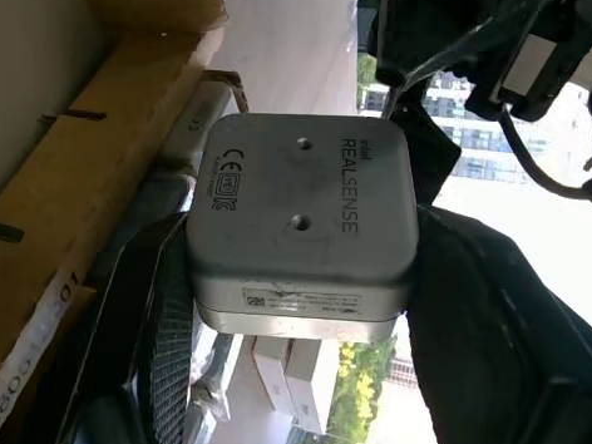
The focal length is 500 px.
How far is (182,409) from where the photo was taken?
82 millimetres

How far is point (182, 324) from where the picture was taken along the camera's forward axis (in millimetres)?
82

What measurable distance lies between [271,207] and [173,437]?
0.134ft

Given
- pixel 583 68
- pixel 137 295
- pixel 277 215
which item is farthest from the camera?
pixel 583 68

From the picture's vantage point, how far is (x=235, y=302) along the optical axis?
0.298 ft

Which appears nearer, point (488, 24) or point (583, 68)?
point (488, 24)

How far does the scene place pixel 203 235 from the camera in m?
0.087

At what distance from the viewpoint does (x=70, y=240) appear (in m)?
0.129

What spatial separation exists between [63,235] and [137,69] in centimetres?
6.9

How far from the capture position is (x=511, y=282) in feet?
0.225

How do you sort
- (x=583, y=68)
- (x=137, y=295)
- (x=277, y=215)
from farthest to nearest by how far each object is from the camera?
(x=583, y=68)
(x=277, y=215)
(x=137, y=295)

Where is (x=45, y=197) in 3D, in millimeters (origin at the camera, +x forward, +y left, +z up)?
(138, 73, 7)

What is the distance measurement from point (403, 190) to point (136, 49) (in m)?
0.126

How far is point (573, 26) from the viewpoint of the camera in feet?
0.439

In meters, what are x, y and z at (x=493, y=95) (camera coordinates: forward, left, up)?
(0.151, -0.059, 0.038)

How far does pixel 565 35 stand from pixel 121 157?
0.130 m

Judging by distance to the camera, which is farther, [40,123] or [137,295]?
[40,123]

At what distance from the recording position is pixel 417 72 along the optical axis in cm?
8.0

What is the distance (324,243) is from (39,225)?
8.9 centimetres

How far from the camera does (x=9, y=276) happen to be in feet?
0.403

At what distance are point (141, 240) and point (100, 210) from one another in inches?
2.51

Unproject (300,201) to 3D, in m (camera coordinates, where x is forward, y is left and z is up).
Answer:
(0.091, -0.001, 0.004)

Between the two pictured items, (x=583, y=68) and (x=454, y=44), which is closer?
(x=454, y=44)
